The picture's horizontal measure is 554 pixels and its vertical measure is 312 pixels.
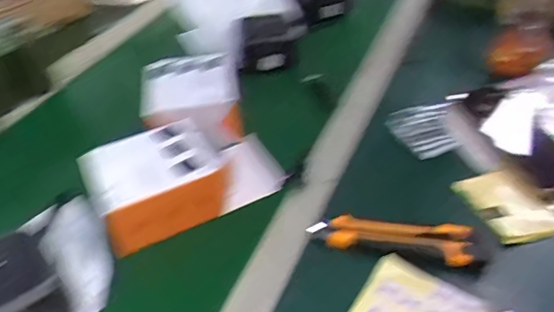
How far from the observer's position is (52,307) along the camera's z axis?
0.428 meters

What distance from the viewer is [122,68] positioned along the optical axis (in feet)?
2.377

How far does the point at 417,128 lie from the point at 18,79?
21.03 inches

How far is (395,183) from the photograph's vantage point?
1.707ft

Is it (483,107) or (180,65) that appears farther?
(483,107)

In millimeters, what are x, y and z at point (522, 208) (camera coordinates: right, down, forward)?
(244, 53, 490)

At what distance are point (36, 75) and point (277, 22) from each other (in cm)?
35.7

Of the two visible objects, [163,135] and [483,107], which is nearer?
[163,135]

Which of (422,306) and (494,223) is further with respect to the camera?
(494,223)

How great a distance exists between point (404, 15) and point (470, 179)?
42.0 cm

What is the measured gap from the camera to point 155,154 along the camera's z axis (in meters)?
0.496

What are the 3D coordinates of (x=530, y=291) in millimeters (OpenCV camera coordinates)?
(217, 116, 423)

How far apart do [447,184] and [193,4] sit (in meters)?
0.530

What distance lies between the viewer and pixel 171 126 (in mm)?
516

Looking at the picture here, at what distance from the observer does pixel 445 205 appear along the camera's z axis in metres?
0.500

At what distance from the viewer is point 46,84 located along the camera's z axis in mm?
727

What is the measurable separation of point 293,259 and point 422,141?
8.74 inches

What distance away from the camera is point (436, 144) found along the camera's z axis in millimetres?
572

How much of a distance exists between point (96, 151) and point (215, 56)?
0.670 ft

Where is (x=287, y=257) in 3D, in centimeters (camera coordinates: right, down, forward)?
(1.0, 9.5, 46.2)

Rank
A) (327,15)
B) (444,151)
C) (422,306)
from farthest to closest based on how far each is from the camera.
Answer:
(327,15) > (444,151) > (422,306)

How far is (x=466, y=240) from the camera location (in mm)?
454

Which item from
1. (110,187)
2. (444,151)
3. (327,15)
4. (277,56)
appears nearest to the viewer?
(110,187)
